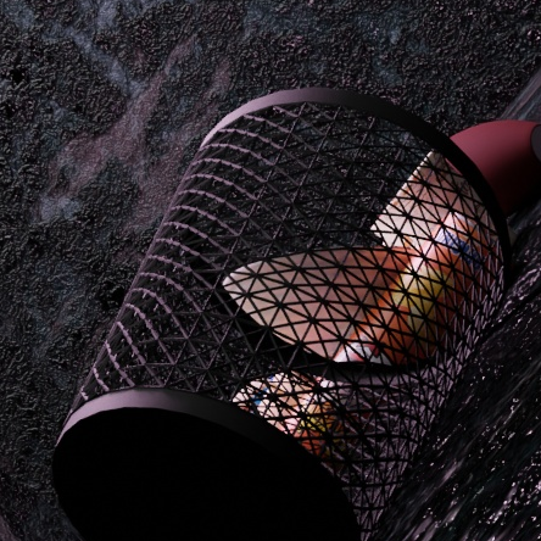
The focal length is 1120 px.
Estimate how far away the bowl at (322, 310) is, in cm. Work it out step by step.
Edges: (222, 280), (394, 278)
Real size across the line of sight ≈ 13.7 cm
Size in the image = √((394 − 222)² + (280 − 278)²) = 172 px
Depth = focal length × real size / size in the image = 1120 × 13.7 / 172 = 89.2 cm
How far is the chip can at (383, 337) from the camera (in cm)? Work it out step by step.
Edges: (463, 215), (309, 450)
Real size across the line of sight ≈ 20.7 cm
Size in the image = √((463 − 309)² + (450 − 215)²) = 281 px
Depth = focal length × real size / size in the image = 1120 × 20.7 / 281 = 82.5 cm
